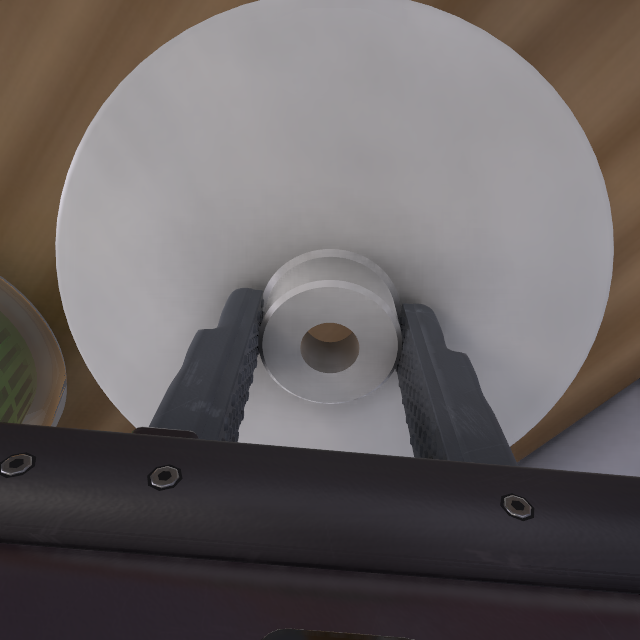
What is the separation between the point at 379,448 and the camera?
195mm

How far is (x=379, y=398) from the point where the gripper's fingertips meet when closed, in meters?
0.04

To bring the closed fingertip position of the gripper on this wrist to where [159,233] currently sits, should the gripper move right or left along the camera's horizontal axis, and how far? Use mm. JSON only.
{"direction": "left", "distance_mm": 54}

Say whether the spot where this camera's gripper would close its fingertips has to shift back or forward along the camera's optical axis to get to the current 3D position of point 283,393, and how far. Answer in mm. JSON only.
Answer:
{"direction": "forward", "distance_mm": 20}

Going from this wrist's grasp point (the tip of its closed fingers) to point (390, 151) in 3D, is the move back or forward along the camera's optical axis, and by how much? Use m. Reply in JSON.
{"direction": "back", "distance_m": 0.022}

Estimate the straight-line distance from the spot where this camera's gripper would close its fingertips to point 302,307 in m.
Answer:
0.02

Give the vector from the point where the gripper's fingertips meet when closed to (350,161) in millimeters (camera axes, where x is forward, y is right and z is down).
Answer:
(-21, 6, -47)

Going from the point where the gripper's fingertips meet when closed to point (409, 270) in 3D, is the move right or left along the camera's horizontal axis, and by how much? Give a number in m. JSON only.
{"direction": "right", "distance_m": 0.026}

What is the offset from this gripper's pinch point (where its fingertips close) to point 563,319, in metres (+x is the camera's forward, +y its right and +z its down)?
(0.002, 0.079, -0.001)

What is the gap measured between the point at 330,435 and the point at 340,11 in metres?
0.14

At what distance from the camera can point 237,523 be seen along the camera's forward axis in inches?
2.49

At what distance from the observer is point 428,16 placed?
0.13m

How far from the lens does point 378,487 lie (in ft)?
0.23

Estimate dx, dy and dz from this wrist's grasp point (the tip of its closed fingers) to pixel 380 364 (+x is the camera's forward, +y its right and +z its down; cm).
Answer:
(-1.3, 1.5, 1.3)

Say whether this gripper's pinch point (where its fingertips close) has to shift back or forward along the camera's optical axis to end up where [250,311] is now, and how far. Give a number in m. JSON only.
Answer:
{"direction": "back", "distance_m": 0.020}

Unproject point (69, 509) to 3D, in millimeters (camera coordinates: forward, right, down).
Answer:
(63, -32, 24)

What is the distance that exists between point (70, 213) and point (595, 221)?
0.534ft

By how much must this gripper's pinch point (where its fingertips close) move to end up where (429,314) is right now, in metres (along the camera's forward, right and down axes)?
(-0.012, 0.031, -0.003)

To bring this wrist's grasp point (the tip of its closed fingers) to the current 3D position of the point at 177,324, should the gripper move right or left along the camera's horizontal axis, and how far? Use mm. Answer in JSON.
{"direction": "left", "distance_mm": 53}

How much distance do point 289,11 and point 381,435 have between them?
0.475 ft
